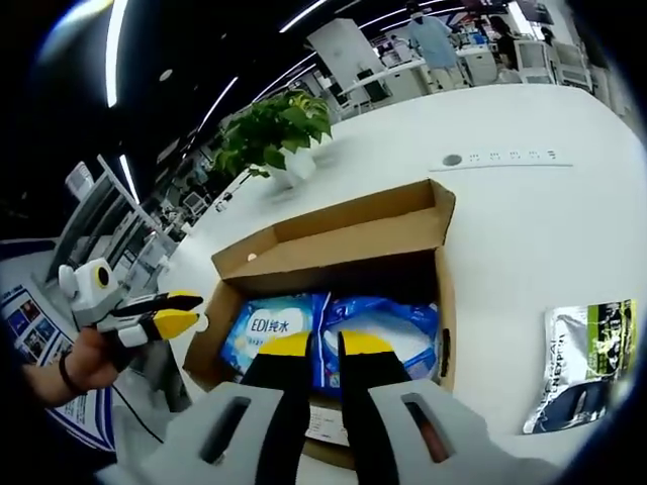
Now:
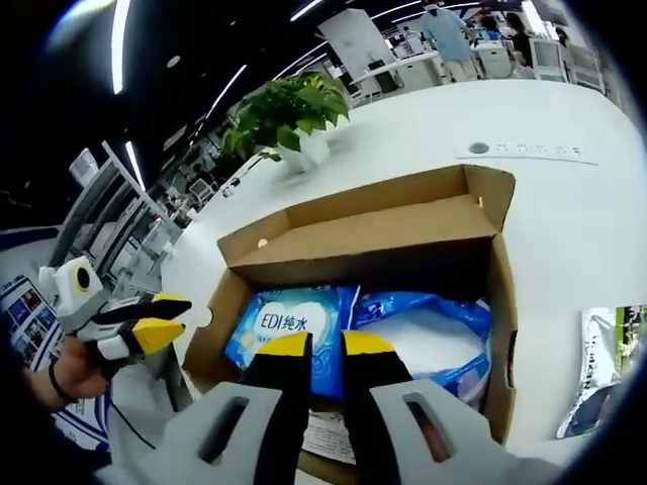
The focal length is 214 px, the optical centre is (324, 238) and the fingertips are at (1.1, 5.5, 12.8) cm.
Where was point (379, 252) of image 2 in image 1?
[345, 263]
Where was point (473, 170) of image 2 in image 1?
[434, 186]
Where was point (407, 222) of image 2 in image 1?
[372, 237]
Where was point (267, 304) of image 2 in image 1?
[256, 311]
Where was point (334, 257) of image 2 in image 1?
[311, 268]
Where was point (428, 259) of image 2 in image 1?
[382, 269]
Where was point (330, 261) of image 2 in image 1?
[308, 271]
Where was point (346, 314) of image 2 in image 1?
[318, 317]
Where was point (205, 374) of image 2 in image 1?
[203, 372]
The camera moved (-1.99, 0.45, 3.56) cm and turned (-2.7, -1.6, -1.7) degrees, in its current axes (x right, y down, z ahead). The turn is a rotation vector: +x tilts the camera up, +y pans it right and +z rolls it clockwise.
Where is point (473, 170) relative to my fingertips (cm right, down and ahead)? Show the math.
In image 1: (434, 186)
Lens distortion: too large to triangulate
Depth ≈ 17.5 cm
Right of the camera ≈ 15.6 cm
Down from the camera ≈ -7.2 cm
From the fingertips = (right, down, depth) - fingertips = (15.6, -7.2, 17.5) - (1.1, 5.5, 12.8) = (14.5, -12.7, 4.7) cm
If I closed now, would that point be between the fingertips? no
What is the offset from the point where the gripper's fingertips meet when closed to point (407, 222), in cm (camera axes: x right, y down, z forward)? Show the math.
In image 1: (372, 237)
Lens distortion: too large to triangulate
Depth ≈ 18.6 cm
Right of the camera ≈ 7.7 cm
Down from the camera ≈ -1.5 cm
From the fingertips = (right, down, depth) - fingertips = (7.7, -1.5, 18.6) - (1.1, 5.5, 12.8) = (6.6, -7.0, 5.8) cm
If I closed now, would that point be between the fingertips? no
